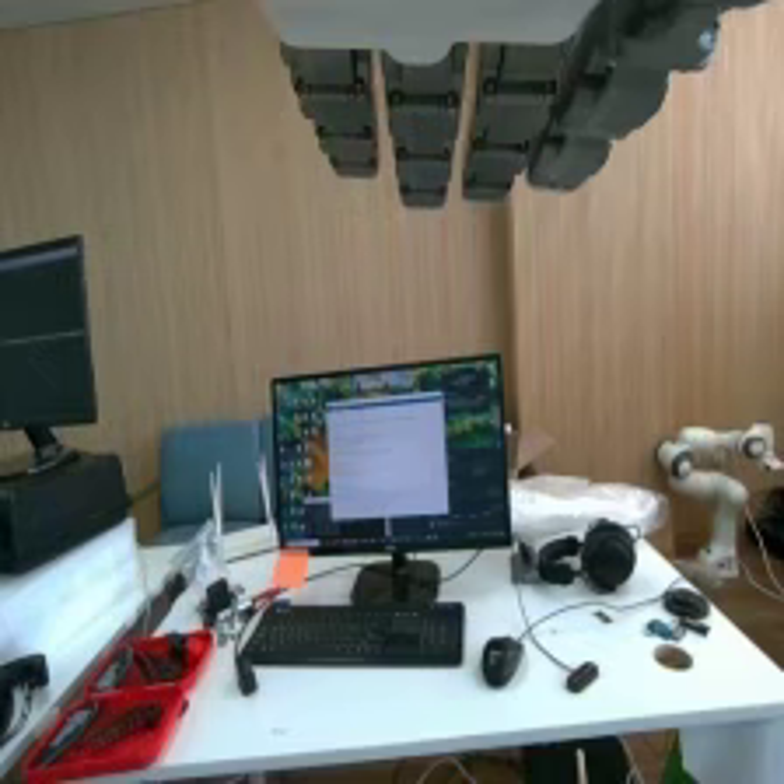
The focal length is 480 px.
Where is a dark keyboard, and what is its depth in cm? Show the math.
Pixel: (390, 635)
Opposite edges: (253, 635), (460, 635)
Apparent size = 460 - 253 = 207 px
Physical size ~ 42.5 cm
Distance = focal length * physical size / apparent size = 480 * 42.5 / 207 = 98.6 cm
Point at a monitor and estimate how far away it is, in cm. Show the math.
Pixel: (397, 460)
Opposite edges: (279, 486), (506, 473)
Apparent size = sqrt((506 - 279)**2 + (486 - 473)**2) = 227 px
Physical size ~ 52.3 cm
Distance = focal length * physical size / apparent size = 480 * 52.3 / 227 = 110.6 cm
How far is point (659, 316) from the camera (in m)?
2.604
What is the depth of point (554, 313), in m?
2.563
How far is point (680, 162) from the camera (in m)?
2.606
